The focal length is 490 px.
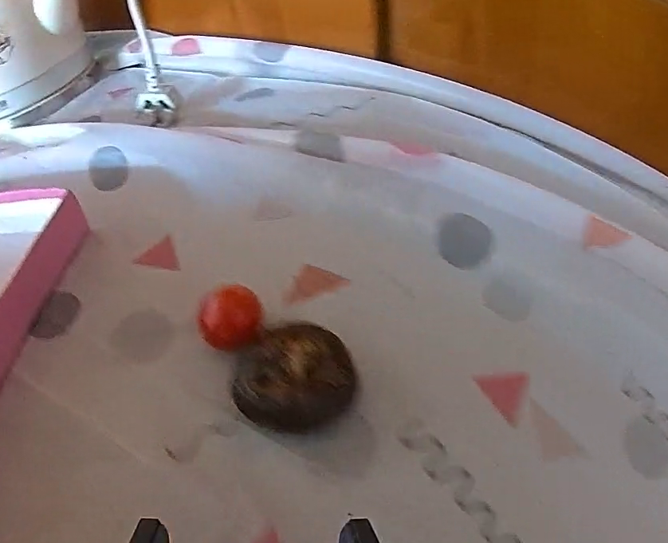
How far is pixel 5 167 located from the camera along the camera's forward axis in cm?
30.6

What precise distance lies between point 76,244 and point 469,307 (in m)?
0.21

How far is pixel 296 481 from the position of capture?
17.1 centimetres

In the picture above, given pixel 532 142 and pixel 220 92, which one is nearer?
pixel 532 142

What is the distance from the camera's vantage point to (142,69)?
17.57 inches

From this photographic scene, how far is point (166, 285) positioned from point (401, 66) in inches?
10.29

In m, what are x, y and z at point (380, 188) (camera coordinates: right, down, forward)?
(0.026, -0.046, 0.267)

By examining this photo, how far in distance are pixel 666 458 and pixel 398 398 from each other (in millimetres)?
136

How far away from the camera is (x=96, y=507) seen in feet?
0.51

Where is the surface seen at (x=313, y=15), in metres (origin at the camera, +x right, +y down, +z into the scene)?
(-0.008, -0.217, 0.372)

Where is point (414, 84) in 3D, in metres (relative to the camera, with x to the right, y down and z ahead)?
(0.063, -0.141, 0.346)

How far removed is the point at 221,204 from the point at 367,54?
196 mm

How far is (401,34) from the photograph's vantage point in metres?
0.35

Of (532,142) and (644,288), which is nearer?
(644,288)

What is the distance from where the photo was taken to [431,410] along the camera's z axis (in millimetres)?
196

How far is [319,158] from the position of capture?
0.907ft

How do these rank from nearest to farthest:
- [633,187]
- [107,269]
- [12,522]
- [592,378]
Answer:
[12,522]
[592,378]
[107,269]
[633,187]

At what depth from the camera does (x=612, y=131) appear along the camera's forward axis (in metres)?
0.31

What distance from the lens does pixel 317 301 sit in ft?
0.77

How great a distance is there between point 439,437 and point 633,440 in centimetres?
9.8

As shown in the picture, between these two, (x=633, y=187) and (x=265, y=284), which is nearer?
(x=265, y=284)

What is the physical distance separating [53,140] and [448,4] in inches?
11.91

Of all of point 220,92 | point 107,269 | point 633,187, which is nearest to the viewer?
point 107,269
